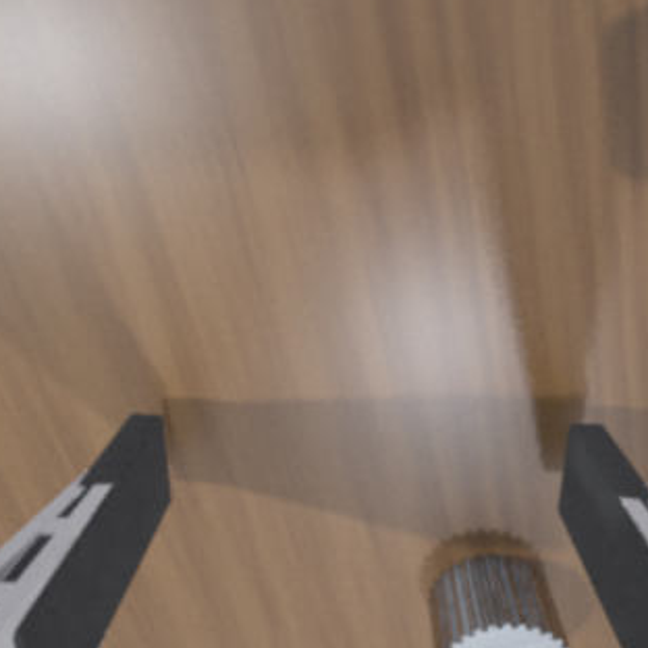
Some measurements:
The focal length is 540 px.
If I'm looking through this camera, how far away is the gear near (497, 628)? 4.2 inches
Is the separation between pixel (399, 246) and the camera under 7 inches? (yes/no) yes
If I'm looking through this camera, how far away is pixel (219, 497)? 4.7 inches
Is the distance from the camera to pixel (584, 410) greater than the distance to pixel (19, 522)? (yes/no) no
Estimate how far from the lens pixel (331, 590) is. 5.1 inches
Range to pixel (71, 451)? 4.6 inches
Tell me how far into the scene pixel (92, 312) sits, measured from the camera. 4.1 inches
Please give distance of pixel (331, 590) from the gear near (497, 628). 1.5 inches
